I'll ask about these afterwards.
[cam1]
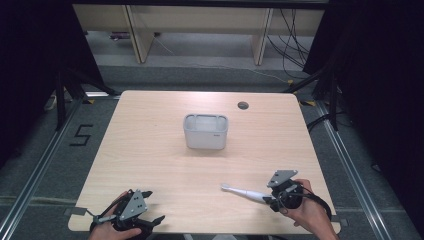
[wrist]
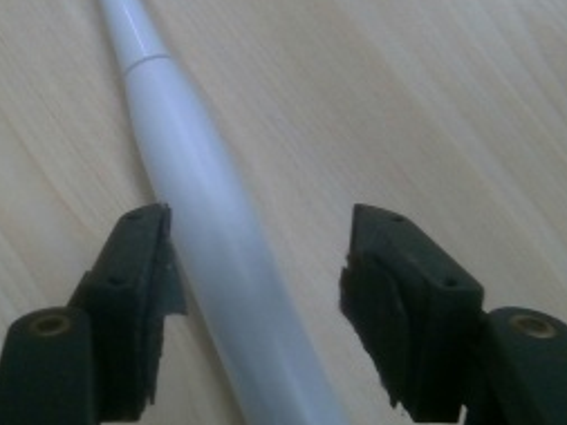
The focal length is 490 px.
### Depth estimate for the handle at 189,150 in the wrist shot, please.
13.7 centimeters

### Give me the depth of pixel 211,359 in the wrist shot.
14.9 centimeters

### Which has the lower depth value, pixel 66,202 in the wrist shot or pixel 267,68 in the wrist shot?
pixel 66,202 in the wrist shot

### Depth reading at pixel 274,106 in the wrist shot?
16.8 centimeters

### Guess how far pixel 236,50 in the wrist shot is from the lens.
16.7 centimeters

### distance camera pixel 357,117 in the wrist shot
17.6 centimeters

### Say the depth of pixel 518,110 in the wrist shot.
19.4 centimeters

